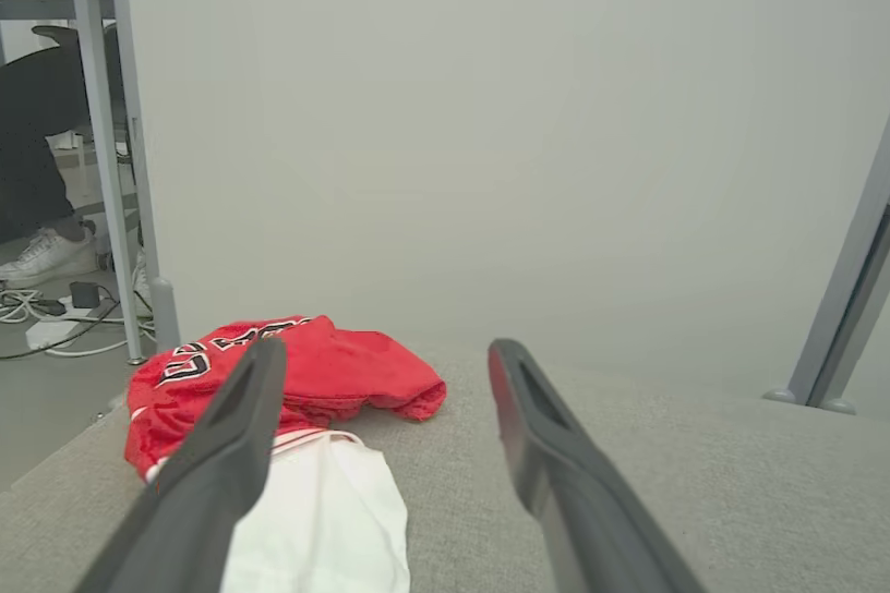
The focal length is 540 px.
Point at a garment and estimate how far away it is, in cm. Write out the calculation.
Location: (27, 95)
Edges: (19, 57), (47, 223)
Size in the image = √((47 - 19)² + (223 - 57)²) = 168 px
True size ≈ 42.7 cm
Distance = focal length × true size / size in the image = 540 × 42.7 / 168 = 137.2 cm
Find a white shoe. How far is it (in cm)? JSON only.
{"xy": [57, 258], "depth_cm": 145.9}
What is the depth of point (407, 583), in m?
0.241
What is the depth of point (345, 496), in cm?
26.2
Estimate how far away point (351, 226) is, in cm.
77.5
